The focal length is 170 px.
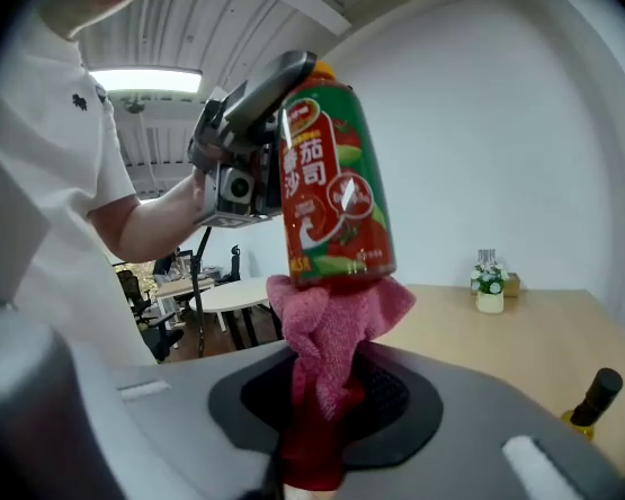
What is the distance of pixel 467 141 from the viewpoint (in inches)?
21.83

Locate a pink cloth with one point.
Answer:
(331,338)

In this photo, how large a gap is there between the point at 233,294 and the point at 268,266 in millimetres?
1016

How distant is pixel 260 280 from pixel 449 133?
1.858m

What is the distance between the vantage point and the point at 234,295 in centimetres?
127.3

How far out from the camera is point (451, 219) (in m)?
0.697

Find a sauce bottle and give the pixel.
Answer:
[331, 185]

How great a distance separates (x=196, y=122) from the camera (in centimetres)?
158.4

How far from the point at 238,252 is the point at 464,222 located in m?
3.133

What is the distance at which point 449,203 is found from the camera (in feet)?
2.263

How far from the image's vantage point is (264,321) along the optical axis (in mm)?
2536

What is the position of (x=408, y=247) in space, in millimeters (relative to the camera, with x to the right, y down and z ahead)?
(555, -19, 900)

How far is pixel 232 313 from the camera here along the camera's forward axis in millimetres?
1344

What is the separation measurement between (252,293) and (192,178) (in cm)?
121.6

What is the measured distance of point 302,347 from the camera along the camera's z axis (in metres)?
0.078

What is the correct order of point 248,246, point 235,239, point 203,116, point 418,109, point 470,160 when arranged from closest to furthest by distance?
point 203,116, point 470,160, point 418,109, point 248,246, point 235,239

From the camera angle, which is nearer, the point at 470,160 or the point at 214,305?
the point at 470,160

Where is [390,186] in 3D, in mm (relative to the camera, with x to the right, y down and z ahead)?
(460, -387, 926)

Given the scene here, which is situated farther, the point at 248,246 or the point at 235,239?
the point at 235,239
